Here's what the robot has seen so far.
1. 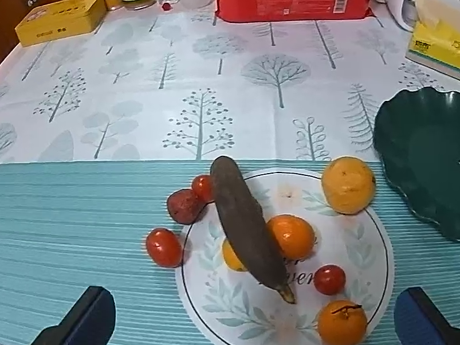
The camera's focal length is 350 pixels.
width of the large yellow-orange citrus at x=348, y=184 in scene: 5.1cm
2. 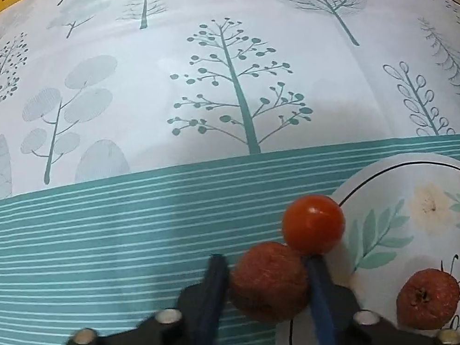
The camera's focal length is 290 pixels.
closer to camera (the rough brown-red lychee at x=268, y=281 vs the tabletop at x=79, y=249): the rough brown-red lychee
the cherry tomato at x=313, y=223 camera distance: 11.2cm
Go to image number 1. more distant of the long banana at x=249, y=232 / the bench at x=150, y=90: the bench
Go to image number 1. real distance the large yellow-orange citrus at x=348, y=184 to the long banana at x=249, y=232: 10.5cm
